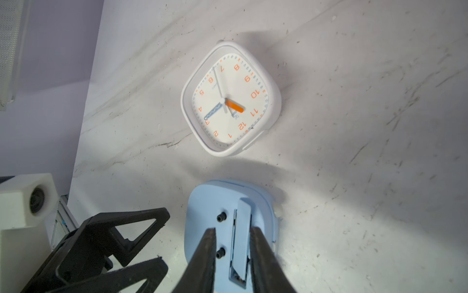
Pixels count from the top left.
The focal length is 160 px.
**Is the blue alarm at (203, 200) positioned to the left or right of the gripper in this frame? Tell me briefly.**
My answer: left.

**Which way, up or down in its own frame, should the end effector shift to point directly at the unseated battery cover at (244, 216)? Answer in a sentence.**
It's down.

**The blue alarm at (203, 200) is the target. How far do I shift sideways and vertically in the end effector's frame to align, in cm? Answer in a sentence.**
It's 3 centimeters left and 3 centimeters down.

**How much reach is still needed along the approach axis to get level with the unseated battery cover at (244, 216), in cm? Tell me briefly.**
Approximately 4 centimeters.

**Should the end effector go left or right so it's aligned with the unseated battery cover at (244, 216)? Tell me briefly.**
Right for the unseated battery cover at (244, 216).

